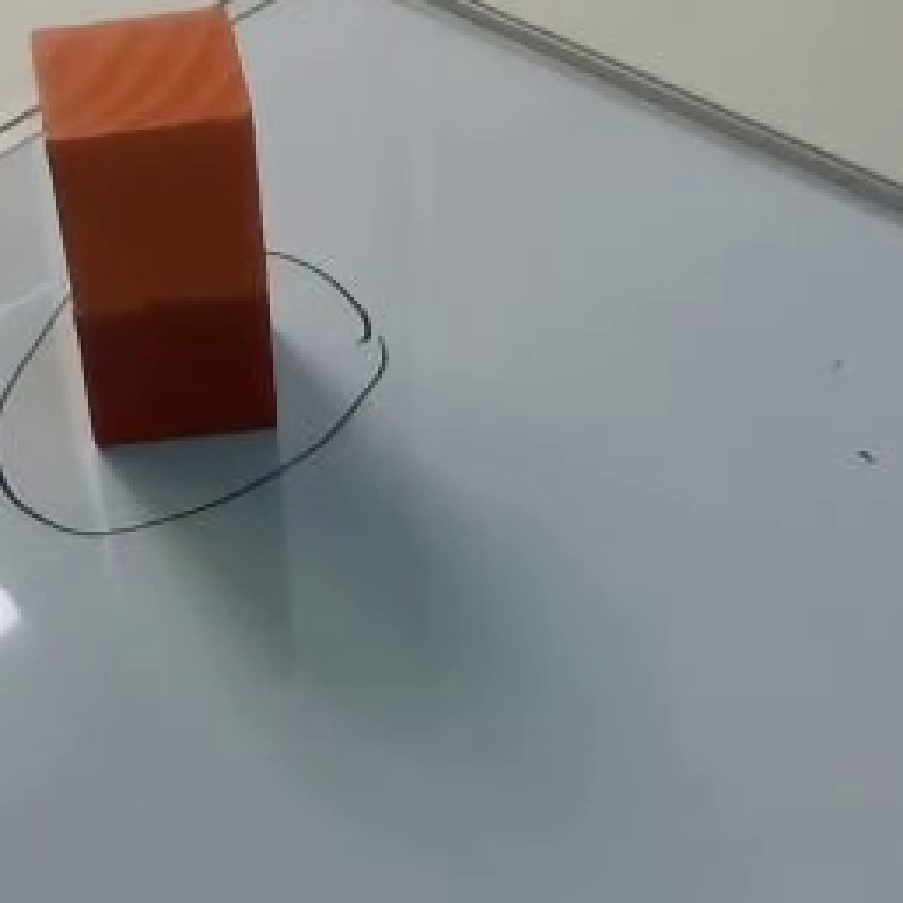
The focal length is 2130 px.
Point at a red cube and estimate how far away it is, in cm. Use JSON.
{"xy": [176, 351], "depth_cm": 54.7}
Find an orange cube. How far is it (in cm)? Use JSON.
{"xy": [141, 138], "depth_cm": 49.6}
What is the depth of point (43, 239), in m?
0.640
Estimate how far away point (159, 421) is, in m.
0.566
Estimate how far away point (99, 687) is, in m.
0.513
